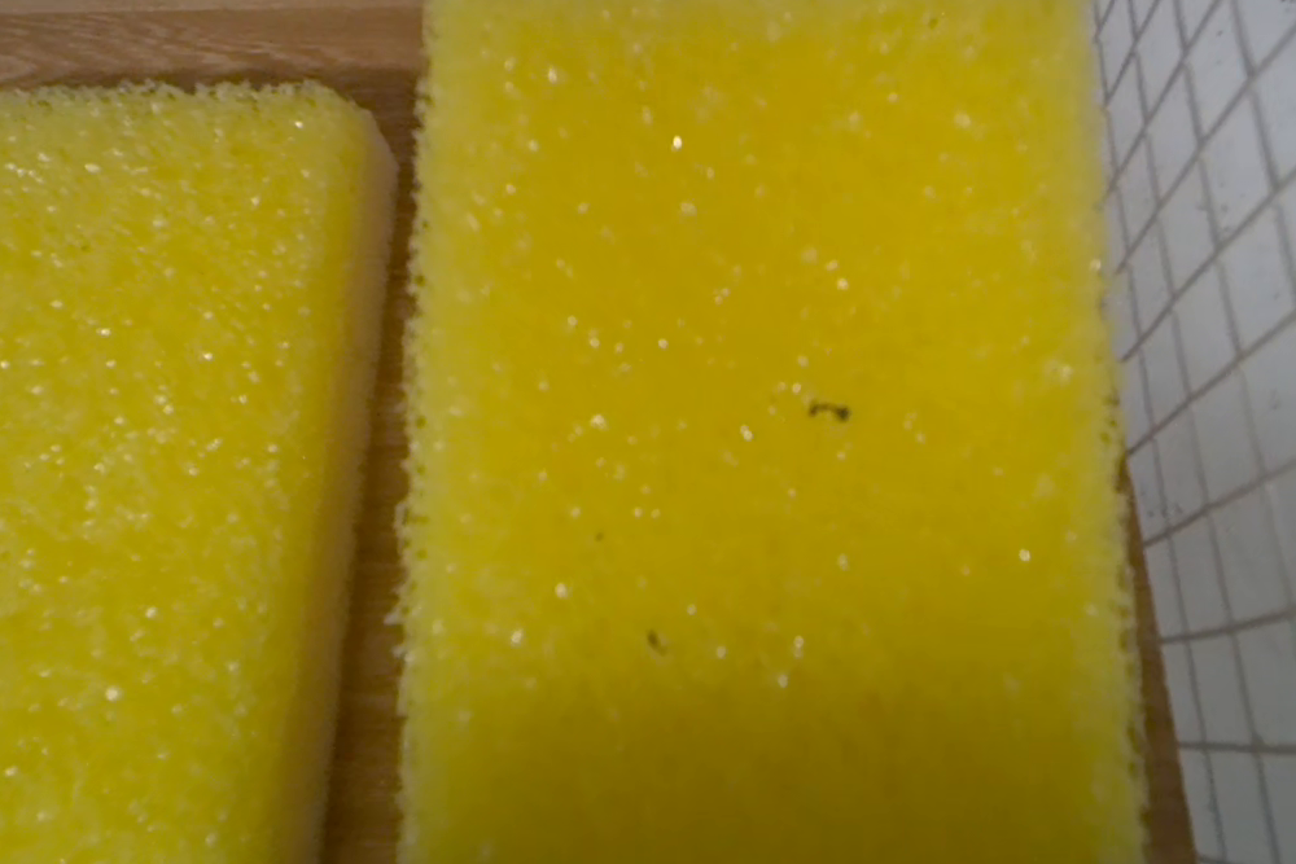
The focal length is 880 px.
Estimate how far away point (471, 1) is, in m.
0.086
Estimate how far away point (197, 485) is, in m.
0.105
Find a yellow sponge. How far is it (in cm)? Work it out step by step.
Location: (775, 775)
Endpoints: (406, 558), (1124, 553)
Span in the image = √((1124 − 406)² + (558 − 553)²) = 718 px
True span ≈ 6.5 cm
Depth = focal length × true span / span in the image = 880 × 6.5 / 718 = 8.0 cm
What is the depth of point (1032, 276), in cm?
8.1
